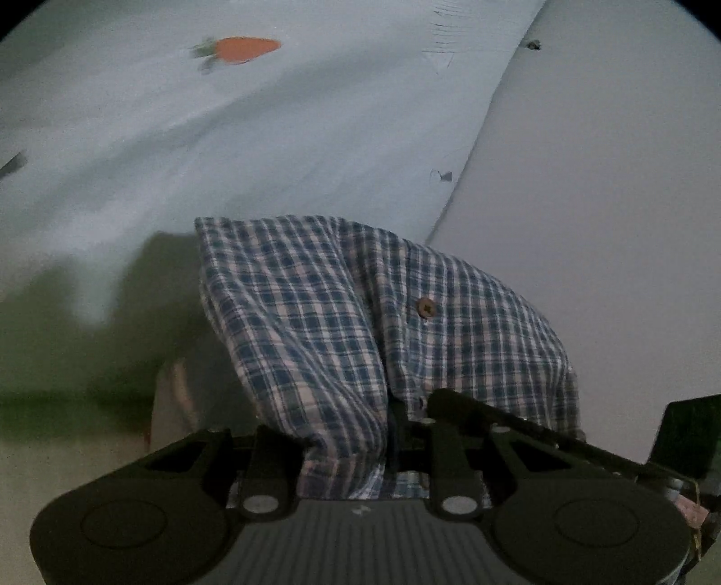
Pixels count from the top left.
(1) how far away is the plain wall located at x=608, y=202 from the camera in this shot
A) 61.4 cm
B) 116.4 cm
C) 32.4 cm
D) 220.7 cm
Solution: C
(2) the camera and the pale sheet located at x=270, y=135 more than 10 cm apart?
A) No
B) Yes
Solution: B
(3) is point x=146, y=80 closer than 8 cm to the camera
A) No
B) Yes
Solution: A
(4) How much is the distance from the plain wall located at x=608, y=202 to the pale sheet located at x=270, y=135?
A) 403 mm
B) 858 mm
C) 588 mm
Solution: A
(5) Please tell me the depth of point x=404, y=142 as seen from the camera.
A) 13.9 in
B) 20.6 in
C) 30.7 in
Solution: A
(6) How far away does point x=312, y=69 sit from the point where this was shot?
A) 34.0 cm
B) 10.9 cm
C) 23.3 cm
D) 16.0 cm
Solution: C
